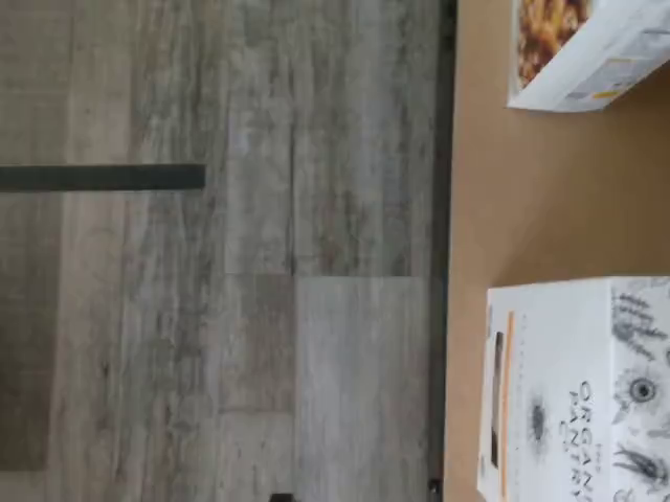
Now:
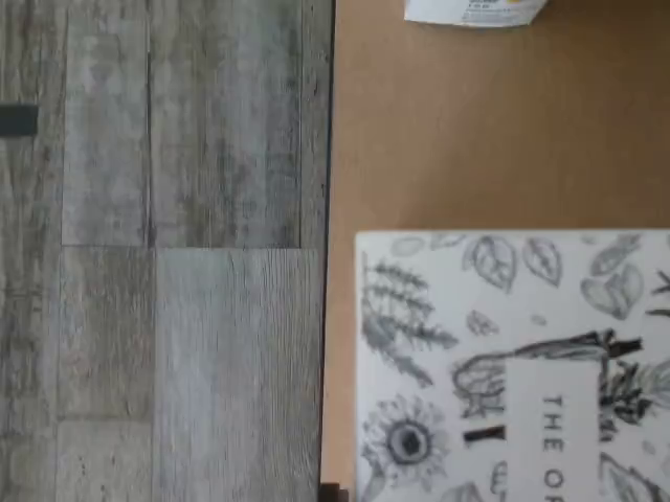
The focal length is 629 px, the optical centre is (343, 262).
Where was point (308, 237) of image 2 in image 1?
[416, 268]
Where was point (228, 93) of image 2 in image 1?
[353, 155]
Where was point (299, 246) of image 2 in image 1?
[409, 274]
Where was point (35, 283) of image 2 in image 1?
[202, 304]
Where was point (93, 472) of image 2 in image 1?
[247, 454]
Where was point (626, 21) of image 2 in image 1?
out of view
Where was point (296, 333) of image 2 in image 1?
[407, 344]
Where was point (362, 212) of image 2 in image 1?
[476, 251]
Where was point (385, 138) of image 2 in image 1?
[493, 195]
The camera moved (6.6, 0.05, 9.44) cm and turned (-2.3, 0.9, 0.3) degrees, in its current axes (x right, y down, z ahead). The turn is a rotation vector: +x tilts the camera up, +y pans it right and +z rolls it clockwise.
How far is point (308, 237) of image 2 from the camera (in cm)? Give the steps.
Match in image 1: (416, 268)
Lens distortion: small
Corrected for the turn = (416, 268) rotated by (2.3, -0.9, -0.3) degrees = (406, 242)
Disparity in x = 406 - 308 = 98 px
Pixels from centre = 406 - 343 = 63 px
Depth = (focal length * move right - pixels from centre * move ahead) / disparity = (629 * 6.6 - 63 * 9.44) / 98 = (4151.4 - 594.72) / 98 = 3556.68 / 98 = 36.3 cm
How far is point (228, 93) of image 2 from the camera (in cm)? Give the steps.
Match in image 1: (353, 155)
Lens distortion: small
Corrected for the turn = (353, 155) rotated by (2.3, -0.9, -0.3) degrees = (343, 129)
Disparity in x = 343 - 228 = 115 px
Pixels from centre = 343 - 343 = 0 px
Depth = (focal length * move right - pixels from centre * move ahead) / disparity = (629 * 6.6 - 0 * 9.44) / 115 = (4151.4 - 0) / 115 = 4151.4 / 115 = 36.1 cm
